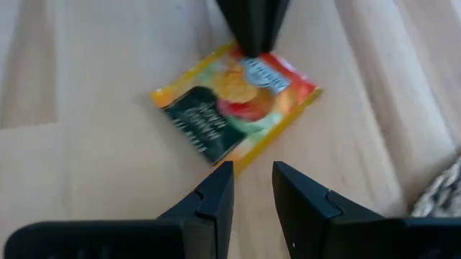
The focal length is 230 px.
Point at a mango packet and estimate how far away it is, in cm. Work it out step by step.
Pixel: (233, 103)
Edges: (188, 139), (275, 55)
Size in the image = sqrt((275 - 188)**2 + (139 - 55)**2) = 121 px
Real size ~ 7.0 cm
Distance = focal length * real size / size in the image = 230 * 7.0 / 121 = 13.3 cm
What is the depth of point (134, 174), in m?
0.125
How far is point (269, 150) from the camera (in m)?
0.133
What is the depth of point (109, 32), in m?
0.145
